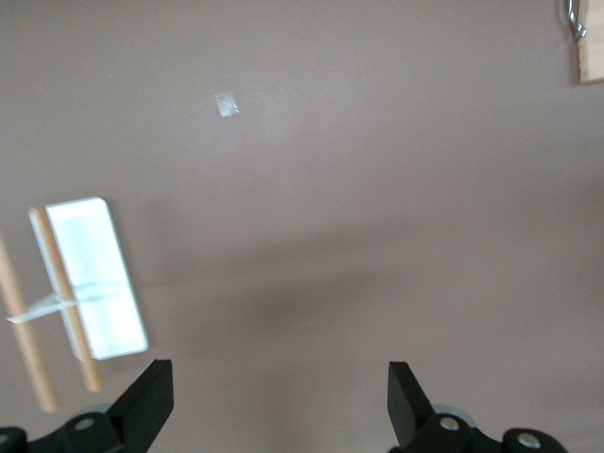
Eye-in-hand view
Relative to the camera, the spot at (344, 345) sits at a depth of 58.3 cm.
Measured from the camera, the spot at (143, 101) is 50.5 cm away.
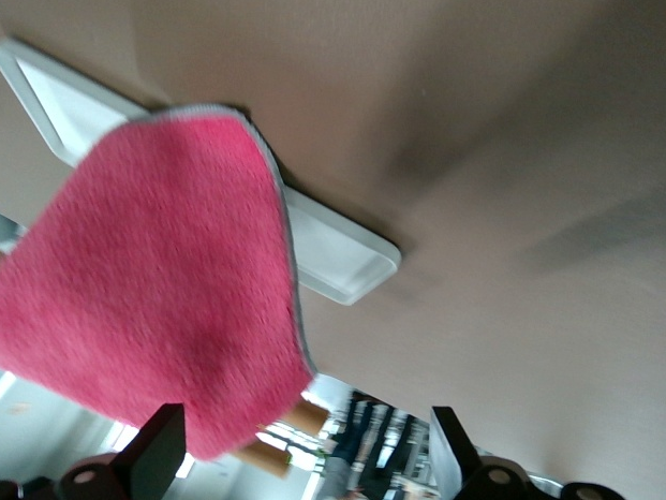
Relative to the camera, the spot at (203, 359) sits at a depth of 19.2 cm.
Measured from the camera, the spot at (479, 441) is 62.4 cm away.
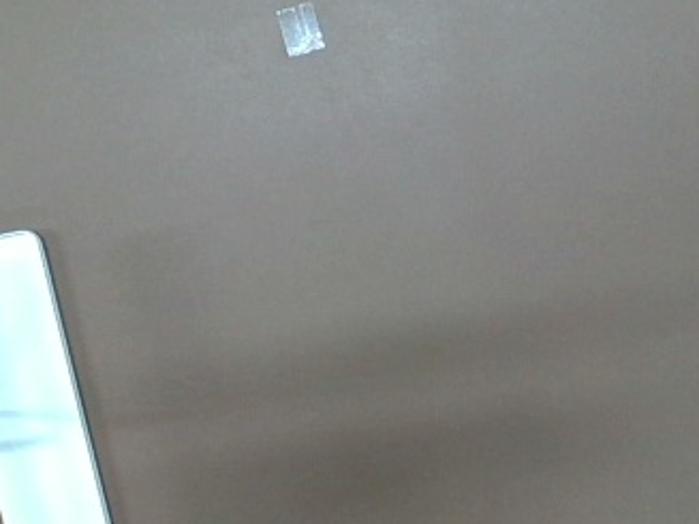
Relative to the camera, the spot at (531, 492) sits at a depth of 56.9 cm.
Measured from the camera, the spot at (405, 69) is 54.0 cm away.
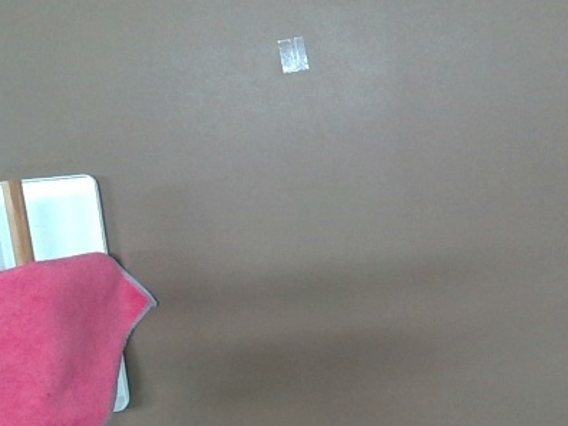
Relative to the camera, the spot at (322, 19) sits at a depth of 52.3 cm.
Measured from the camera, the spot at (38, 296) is 45.3 cm away.
